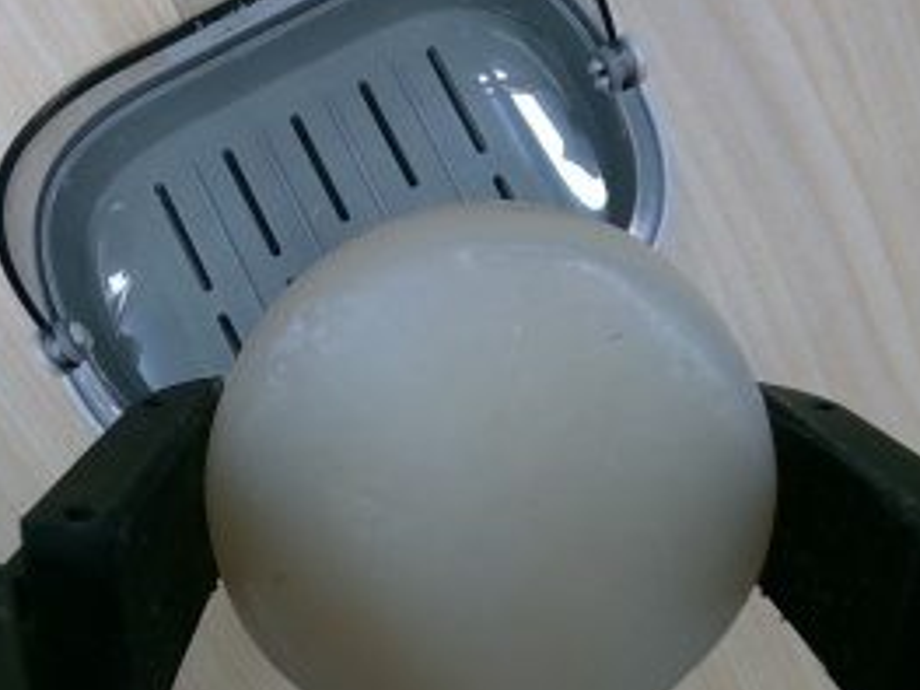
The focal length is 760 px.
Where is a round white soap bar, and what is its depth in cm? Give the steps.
Position in the image: (491, 453)
Opposite edges: (292, 677), (683, 285)
Size in pixels = √((683 - 292)² + (677 - 285)²) = 554 px
Physical size ≈ 6.1 cm
Depth = focal length × physical size / size in pixels = 760 × 6.1 / 554 = 8.4 cm
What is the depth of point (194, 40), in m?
0.153
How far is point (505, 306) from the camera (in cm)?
7.6
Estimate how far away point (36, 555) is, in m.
0.065
